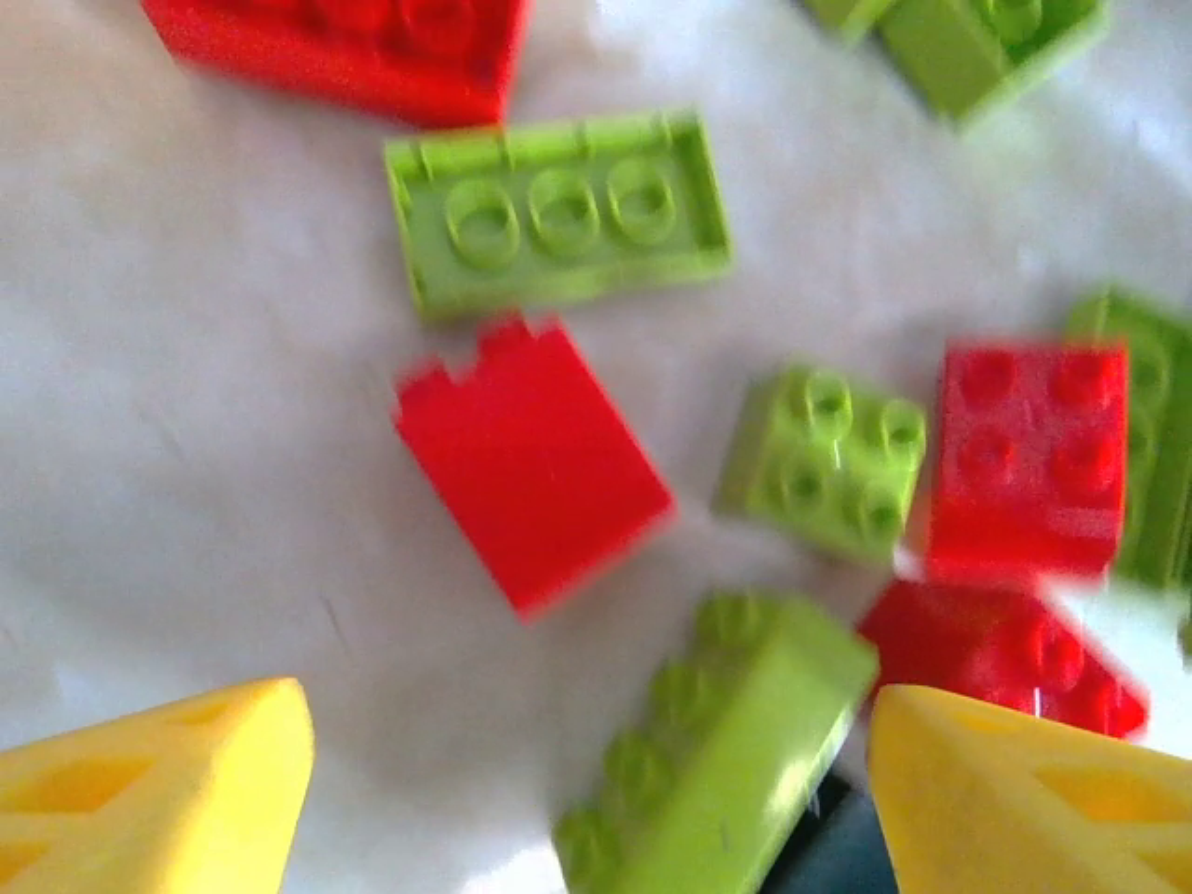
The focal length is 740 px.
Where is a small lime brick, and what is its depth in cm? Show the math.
Position in the image: (824, 460)
Edges: (738, 425), (913, 494)
Size in pixels = sqrt((913 - 738)^2 + (494 - 425)^2) = 188 px
Real size ≈ 3.6 cm
Depth = focal length * real size / size in pixels = 740 * 3.6 / 188 = 14.2 cm
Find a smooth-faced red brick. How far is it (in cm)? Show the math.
Position in the image: (531, 485)
Edges: (471, 367), (603, 565)
Size in pixels = sqrt((603 - 471)^2 + (565 - 367)^2) = 238 px
Real size ≈ 3.8 cm
Depth = focal length * real size / size in pixels = 740 * 3.8 / 238 = 11.8 cm
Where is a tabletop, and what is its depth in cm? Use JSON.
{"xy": [205, 466], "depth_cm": 13.8}
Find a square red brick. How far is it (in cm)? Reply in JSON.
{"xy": [1030, 457], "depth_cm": 14.0}
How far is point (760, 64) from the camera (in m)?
0.167
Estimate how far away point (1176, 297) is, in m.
0.181
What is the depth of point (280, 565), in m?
0.138
